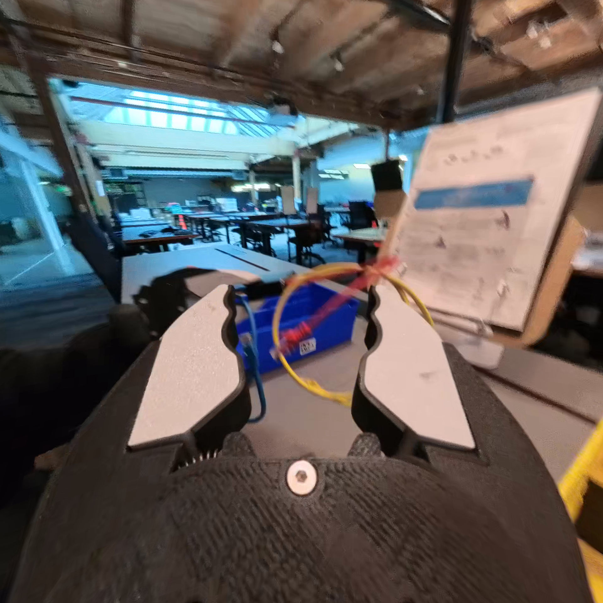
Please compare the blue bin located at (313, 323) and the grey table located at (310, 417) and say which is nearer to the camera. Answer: Pretty sure it's the blue bin.
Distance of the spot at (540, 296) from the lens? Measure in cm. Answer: I'd say 41.5 centimetres.
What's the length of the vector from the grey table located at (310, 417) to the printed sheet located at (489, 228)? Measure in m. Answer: It comes to 0.482 metres.
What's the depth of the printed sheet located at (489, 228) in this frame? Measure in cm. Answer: Roughly 48.4 centimetres from the viewpoint.
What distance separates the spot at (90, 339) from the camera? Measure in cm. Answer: Roughly 32.4 centimetres.
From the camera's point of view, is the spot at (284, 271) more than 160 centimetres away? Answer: No
